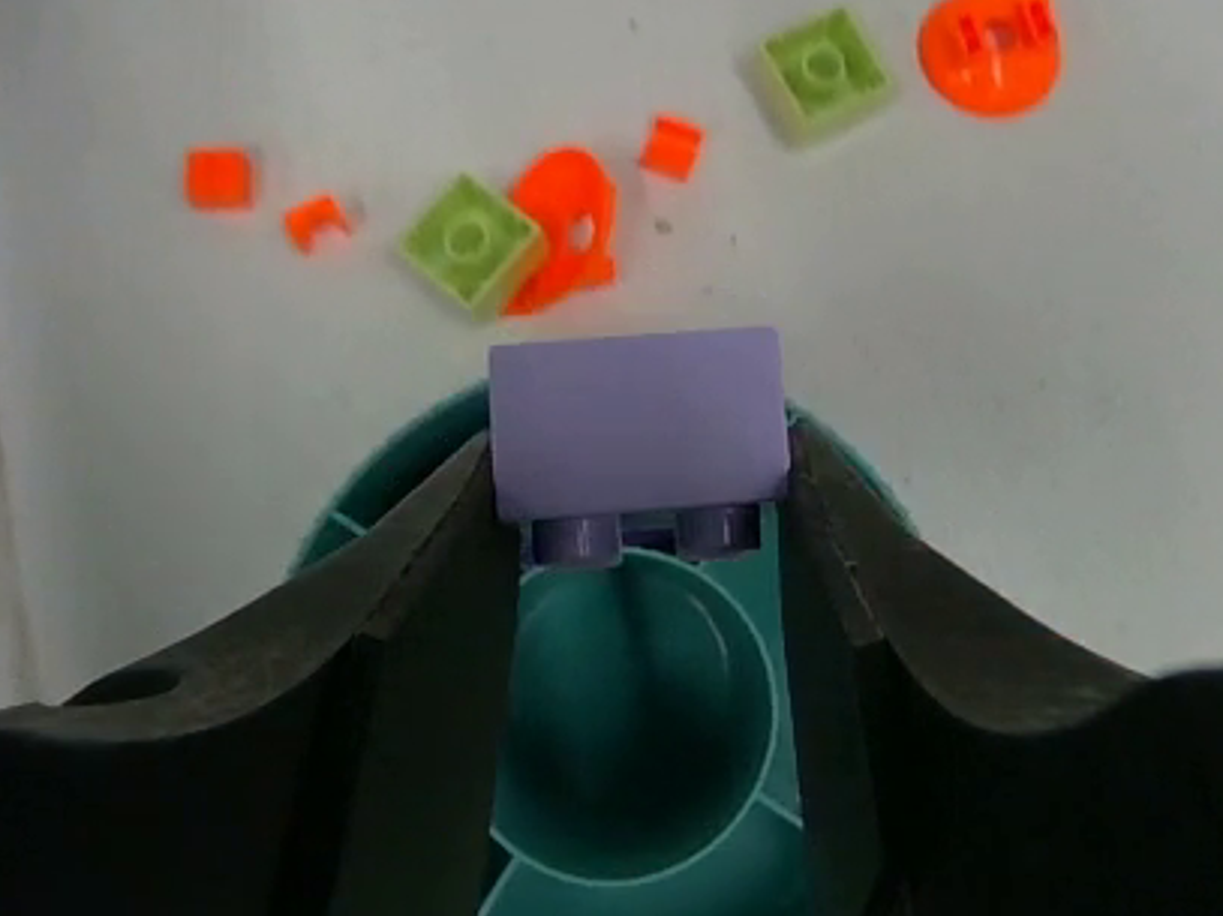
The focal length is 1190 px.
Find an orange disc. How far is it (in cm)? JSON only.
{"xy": [993, 43], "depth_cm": 39.0}
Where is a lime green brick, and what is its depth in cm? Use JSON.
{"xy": [470, 244], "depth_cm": 35.4}
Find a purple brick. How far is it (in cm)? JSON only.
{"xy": [605, 424], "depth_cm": 13.6}
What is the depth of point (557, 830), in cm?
23.7
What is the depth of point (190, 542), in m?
0.342
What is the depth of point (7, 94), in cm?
37.3
